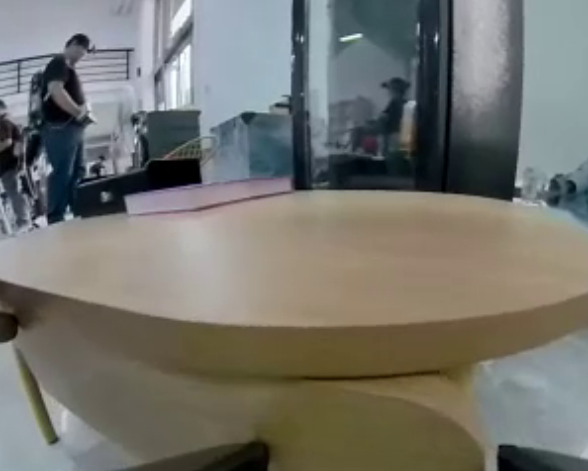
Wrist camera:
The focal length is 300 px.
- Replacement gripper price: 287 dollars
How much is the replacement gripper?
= The replacement gripper costs 287 dollars.
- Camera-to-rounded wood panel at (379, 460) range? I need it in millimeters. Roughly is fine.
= 68
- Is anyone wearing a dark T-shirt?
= Yes, a person standing at the left is wearing a dark T-shirt.
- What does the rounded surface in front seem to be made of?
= Light-coloured wood
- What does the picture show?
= A pale rounded wooden surface fills the foreground of a bright indoor space, with a flat pinkish object at its far edge, a dark-framed glass panel behind it and people standing at the left.
